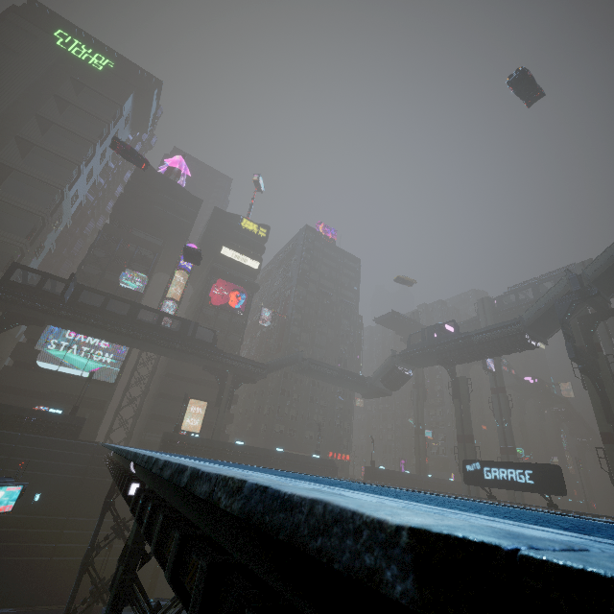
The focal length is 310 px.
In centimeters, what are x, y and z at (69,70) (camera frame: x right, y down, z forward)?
(-4471, -4453, 5781)

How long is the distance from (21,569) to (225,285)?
3902cm

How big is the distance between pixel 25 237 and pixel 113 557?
147 ft

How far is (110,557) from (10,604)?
6661 mm

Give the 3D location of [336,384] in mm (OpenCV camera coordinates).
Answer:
(5117, 13506, 53688)

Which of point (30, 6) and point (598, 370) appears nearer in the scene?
point (598, 370)

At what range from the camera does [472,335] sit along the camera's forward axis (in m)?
39.0

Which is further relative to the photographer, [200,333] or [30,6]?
[30,6]

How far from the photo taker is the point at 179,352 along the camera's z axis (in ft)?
126

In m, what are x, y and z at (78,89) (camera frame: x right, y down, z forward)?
(-43.23, -41.05, 58.00)

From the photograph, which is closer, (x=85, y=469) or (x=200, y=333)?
(x=85, y=469)

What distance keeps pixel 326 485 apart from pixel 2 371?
49336 mm

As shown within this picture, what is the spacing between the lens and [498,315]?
184 ft

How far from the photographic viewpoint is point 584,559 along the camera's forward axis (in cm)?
41

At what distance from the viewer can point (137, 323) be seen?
36094 mm

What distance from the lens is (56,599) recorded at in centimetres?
2534

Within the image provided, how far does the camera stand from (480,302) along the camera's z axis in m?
58.3

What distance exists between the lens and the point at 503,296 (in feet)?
186

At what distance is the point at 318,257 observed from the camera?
7169 centimetres

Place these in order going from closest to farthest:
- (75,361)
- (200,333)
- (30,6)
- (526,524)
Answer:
1. (526,524)
2. (75,361)
3. (200,333)
4. (30,6)

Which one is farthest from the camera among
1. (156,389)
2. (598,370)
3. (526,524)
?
(156,389)

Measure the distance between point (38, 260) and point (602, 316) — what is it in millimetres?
79992

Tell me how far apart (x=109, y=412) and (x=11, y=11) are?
8182cm
